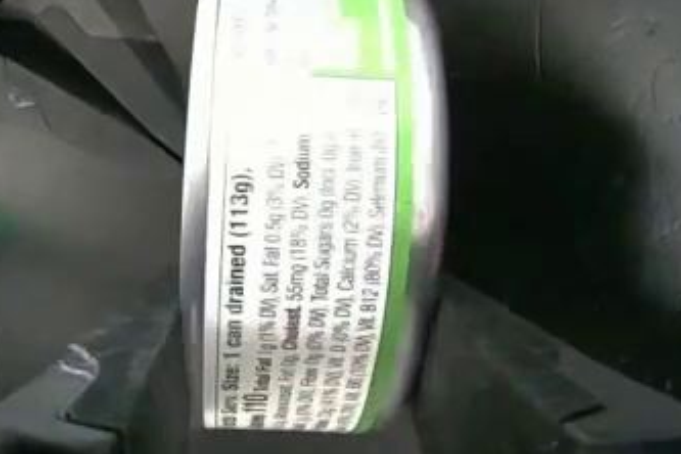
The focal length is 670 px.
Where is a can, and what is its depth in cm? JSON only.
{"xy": [318, 105], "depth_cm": 8.7}
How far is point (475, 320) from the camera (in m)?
0.082
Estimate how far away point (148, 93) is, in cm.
15.4
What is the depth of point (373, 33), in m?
0.092
